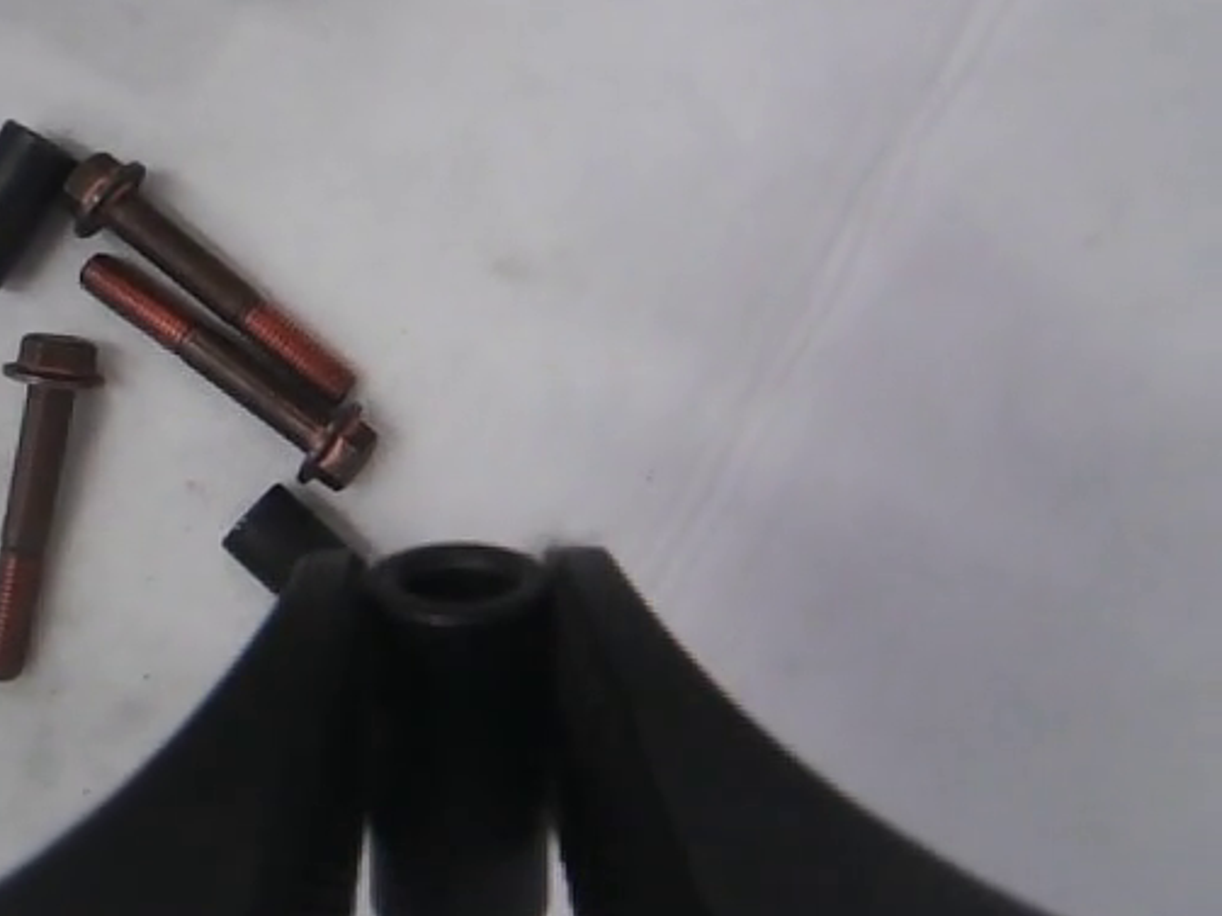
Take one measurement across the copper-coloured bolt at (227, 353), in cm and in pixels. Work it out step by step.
Real size ≈ 7.0 cm
Opposite edges: (123, 260), (358, 471)
Size in pixels = sqrt((358 - 123)^2 + (471 - 260)^2) = 316 px
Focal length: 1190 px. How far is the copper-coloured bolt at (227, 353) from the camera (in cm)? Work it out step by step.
Distance = focal length * real size / size in pixels = 1190 * 7.0 / 316 = 26.4 cm
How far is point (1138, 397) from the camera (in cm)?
26.1
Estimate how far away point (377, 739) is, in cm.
10.7
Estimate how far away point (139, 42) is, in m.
0.268
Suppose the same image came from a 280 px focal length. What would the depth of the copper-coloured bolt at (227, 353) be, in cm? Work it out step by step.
Distance = focal length * real size / size in pixels = 280 * 7.0 / 316 = 6.2 cm
